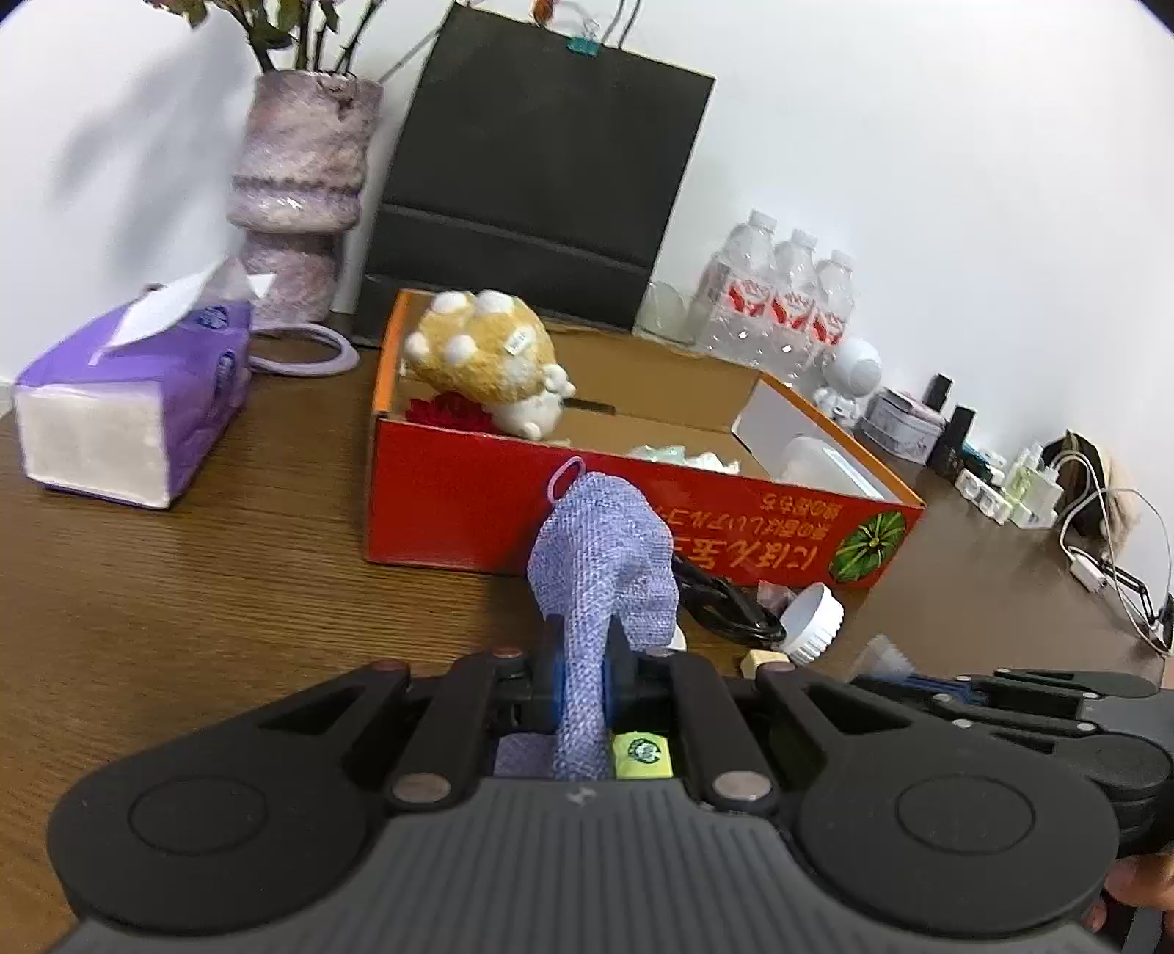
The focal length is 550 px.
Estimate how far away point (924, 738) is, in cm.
6.2
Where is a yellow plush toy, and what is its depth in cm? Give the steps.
Position in the image: (486, 349)
Opposite edges: (470, 399), (527, 306)
Size in the image = sqrt((527 - 470)^2 + (399 - 306)^2) = 109 px
True size: about 5.6 cm
Distance from the camera = focal length * true size / size in the image = 550 * 5.6 / 109 = 28.3 cm
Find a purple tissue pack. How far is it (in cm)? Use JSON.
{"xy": [119, 412], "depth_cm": 17.2}
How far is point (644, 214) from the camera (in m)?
0.441
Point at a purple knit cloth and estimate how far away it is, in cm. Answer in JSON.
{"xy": [601, 558], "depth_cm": 14.2}
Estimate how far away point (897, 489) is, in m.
0.330
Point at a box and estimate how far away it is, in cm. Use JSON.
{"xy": [450, 498], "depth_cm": 21.6}
